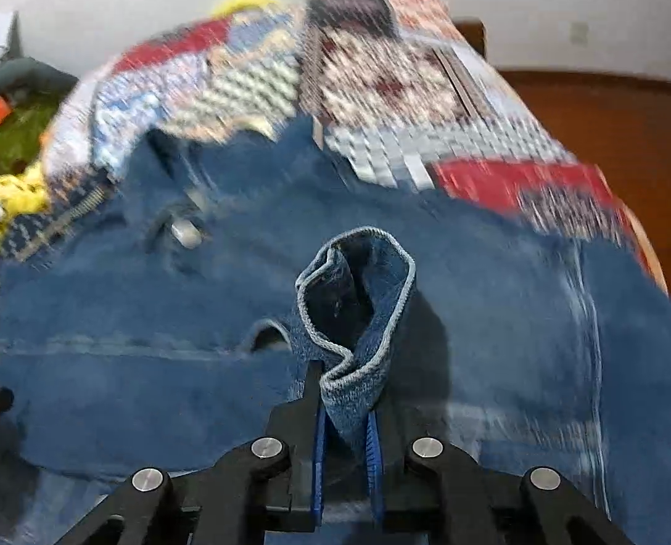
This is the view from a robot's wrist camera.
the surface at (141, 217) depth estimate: 0.275 meters
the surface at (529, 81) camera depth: 1.267 meters
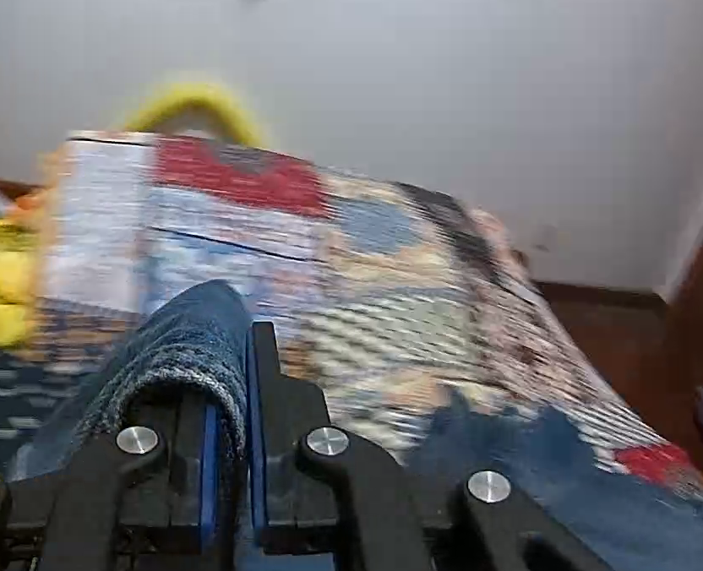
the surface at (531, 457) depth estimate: 0.422 meters
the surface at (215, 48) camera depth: 1.226 meters
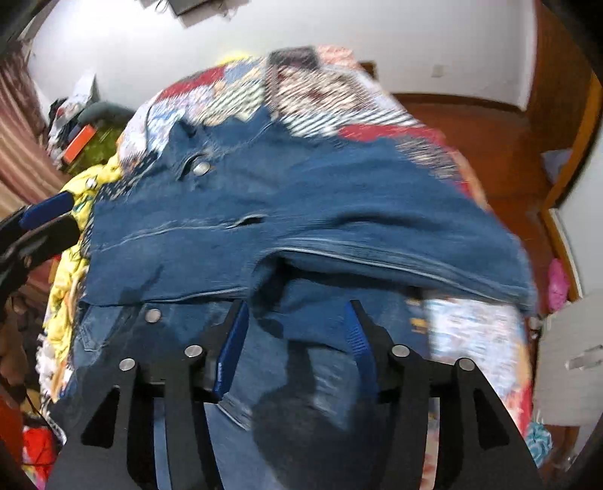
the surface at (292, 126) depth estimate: 0.365 meters
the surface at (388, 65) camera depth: 1.002 meters
